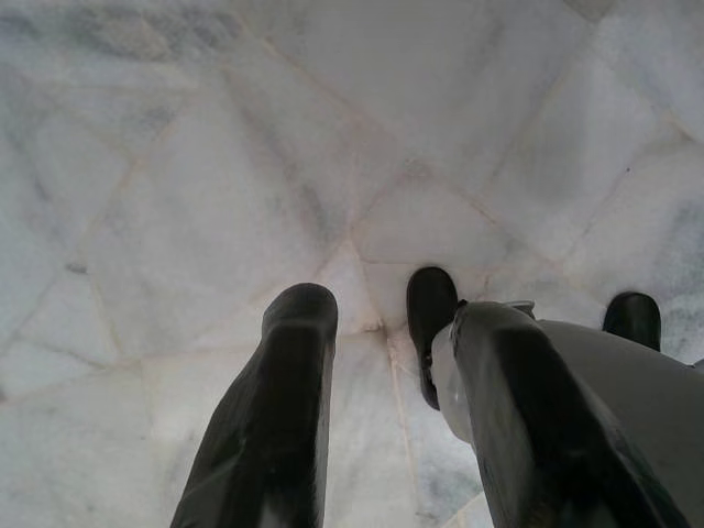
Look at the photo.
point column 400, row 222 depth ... 63.5 cm
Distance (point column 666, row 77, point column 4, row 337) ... 104.1 cm
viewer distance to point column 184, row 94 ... 64.9 cm
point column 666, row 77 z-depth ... 61.2 cm
